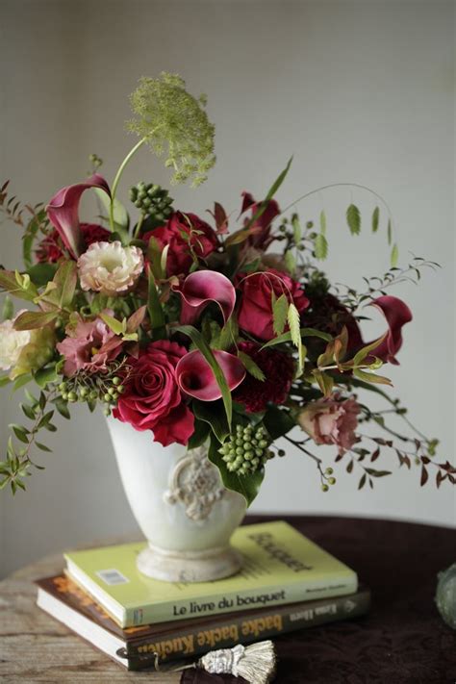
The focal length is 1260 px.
What's the distance to the red carnation located at x=57, y=246 from the camera position? Answer: about 1.116m
What's the distance to the white ceramic vase located at x=177, y=508 from the camera position? Answer: about 1.128m
What's the distance to the stack of book located at x=201, y=608 from the camera position? Answer: about 1.117m
What's the distance to the vase pedestal foot from the camera position? Answer: about 1.157m
What's the distance to the green book located at x=243, y=591 from the camera position? Answer: about 1.136m
